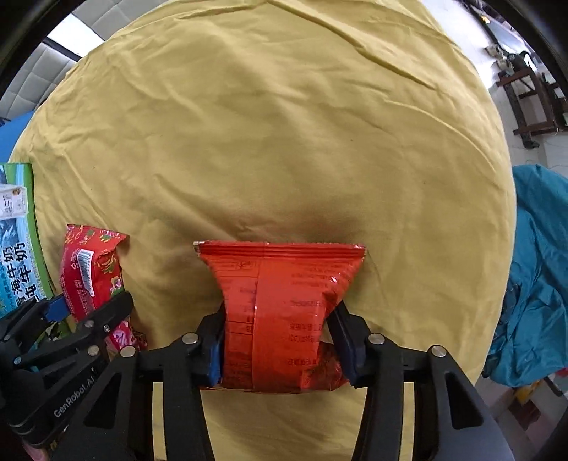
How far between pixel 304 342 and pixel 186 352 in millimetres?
43

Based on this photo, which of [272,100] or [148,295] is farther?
[148,295]

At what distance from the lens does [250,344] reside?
0.243 feet

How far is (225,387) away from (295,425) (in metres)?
0.093

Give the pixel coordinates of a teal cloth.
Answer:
(536, 284)

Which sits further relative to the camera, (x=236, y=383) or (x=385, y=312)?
(x=385, y=312)

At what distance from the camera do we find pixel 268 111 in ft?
0.293

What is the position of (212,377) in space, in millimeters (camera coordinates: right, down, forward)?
(-23, 46, 61)

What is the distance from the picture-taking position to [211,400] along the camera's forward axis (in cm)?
12.2

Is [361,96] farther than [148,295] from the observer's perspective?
No

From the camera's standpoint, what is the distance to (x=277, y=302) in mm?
79

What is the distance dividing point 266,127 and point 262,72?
33 mm

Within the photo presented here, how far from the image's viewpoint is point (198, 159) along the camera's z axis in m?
0.094

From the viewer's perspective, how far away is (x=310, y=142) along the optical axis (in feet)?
0.298

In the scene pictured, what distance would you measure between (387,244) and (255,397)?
12.5 centimetres

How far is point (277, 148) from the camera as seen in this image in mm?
92

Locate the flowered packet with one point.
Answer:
(91, 270)

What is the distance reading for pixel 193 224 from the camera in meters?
0.099

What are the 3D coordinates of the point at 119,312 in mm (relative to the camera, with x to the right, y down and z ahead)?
(-93, 41, 96)

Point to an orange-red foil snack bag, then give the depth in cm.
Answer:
(280, 305), 7.8 cm
